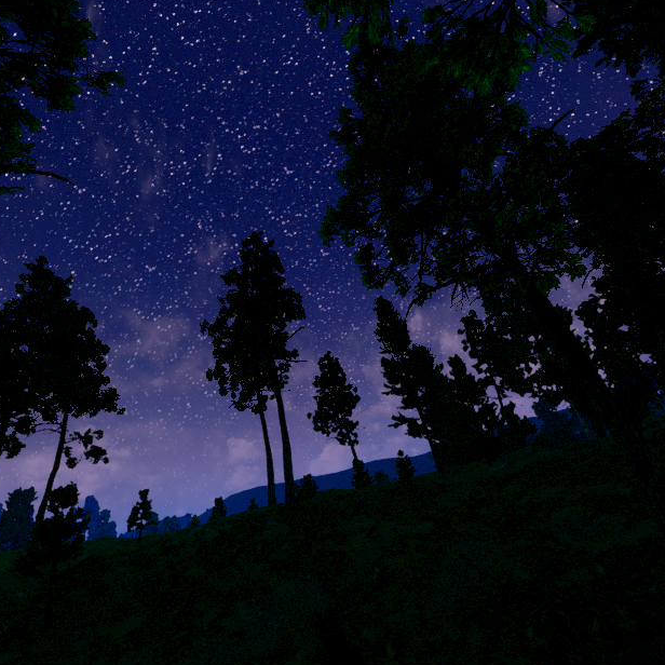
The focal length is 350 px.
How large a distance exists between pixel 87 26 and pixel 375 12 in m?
8.45

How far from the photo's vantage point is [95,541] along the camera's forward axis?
47716 mm

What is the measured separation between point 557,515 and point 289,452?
20629mm

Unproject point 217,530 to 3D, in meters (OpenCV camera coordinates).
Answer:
(-9.47, 16.25, 28.19)

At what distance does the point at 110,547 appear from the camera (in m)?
39.3

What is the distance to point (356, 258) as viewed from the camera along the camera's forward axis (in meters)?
14.8

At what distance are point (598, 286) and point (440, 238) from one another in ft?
172

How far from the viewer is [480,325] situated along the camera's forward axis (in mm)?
64272

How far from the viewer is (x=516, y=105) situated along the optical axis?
1060cm

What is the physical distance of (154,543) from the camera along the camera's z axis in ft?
98.5

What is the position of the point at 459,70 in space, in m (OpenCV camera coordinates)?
(1.02, -2.11, 2.80)

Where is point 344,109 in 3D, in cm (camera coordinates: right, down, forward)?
(50, -929, 1443)

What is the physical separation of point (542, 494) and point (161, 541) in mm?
30950

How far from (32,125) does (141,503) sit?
47.4m

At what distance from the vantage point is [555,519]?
54.3 feet

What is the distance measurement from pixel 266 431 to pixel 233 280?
18986mm

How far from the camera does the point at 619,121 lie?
26.4m

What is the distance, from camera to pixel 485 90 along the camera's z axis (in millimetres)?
2665
